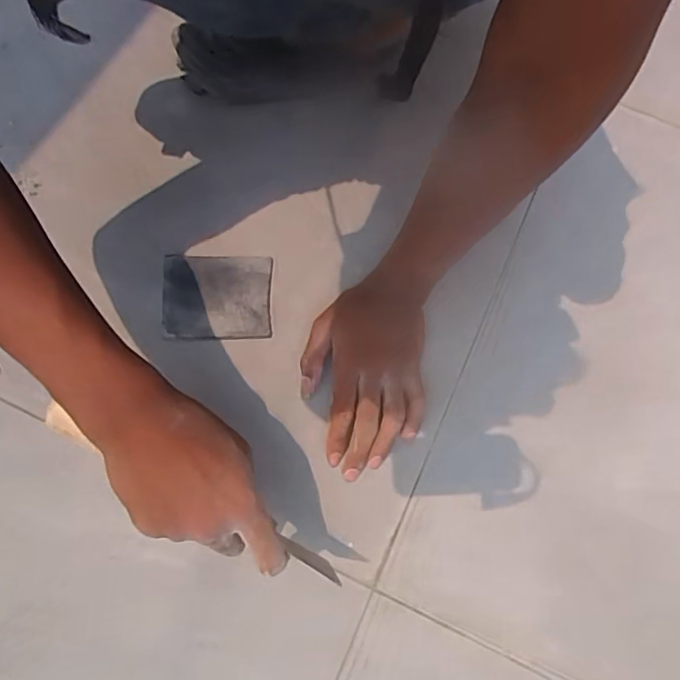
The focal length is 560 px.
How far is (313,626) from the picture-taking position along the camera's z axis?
421 millimetres

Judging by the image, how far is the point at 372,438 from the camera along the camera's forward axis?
0.46m

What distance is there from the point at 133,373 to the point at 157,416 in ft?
0.10

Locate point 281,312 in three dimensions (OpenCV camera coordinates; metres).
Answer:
(-0.056, -0.026, 0.525)

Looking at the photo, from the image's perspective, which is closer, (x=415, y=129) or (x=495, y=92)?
(x=495, y=92)

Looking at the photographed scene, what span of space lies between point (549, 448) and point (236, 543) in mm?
286

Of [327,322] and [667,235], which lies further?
[667,235]

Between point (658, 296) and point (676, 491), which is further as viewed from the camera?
point (658, 296)

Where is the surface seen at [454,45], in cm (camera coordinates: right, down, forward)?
(11.6, -30.3, 59.2)

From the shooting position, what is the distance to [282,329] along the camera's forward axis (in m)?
0.52

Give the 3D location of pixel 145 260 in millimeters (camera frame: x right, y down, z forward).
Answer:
(-190, -76, 535)

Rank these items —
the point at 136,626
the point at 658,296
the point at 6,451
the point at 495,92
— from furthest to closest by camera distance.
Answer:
1. the point at 658,296
2. the point at 6,451
3. the point at 136,626
4. the point at 495,92

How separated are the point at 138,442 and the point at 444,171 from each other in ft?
0.86

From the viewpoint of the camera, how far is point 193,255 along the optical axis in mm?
539

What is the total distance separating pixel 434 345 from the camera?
52.6 centimetres

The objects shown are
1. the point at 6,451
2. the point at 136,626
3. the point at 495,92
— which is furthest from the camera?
the point at 6,451

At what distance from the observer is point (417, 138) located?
628 mm

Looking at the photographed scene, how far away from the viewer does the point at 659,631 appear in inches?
17.29

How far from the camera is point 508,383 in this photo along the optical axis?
0.51 meters

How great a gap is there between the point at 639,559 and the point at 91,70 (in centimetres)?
72.3

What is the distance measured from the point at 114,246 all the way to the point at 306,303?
19.9 centimetres

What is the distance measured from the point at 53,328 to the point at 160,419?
7.8cm

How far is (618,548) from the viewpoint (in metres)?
0.47
